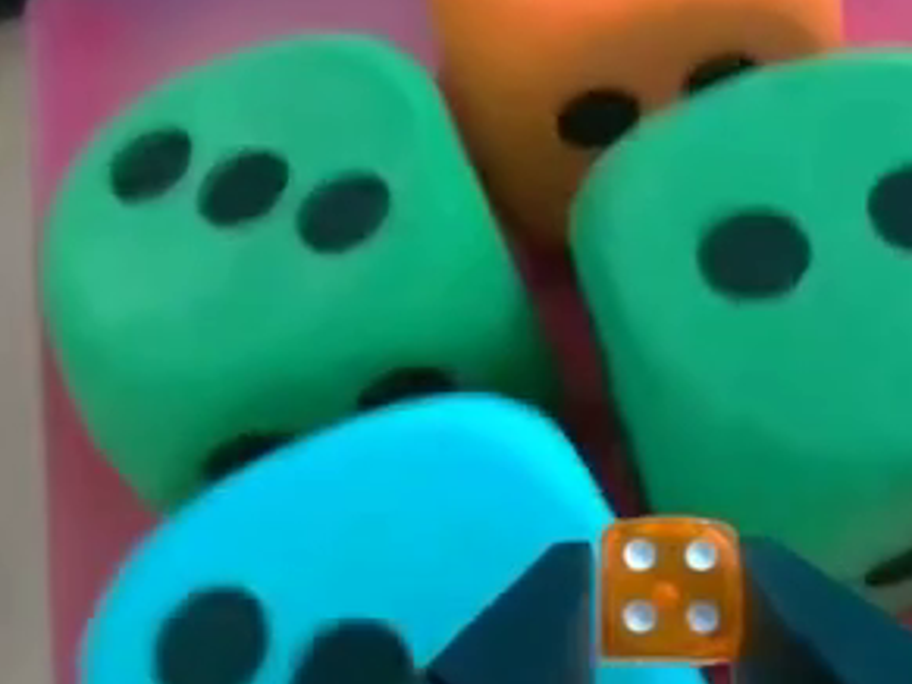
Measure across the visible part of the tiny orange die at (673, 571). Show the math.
Real size ≈ 1.4 cm
Edges: (673, 519), (673, 660)
Apparent size = 660 - 519 = 141 px
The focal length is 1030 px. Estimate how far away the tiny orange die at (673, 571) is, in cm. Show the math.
Depth = focal length · real size / apparent size = 1030 · 1.4 / 141 = 10.2 cm
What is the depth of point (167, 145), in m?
0.188
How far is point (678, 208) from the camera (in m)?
0.159
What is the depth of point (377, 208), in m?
0.171
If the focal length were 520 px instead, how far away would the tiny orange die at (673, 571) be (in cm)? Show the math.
Depth = focal length · real size / apparent size = 520 · 1.4 / 141 = 5.2 cm
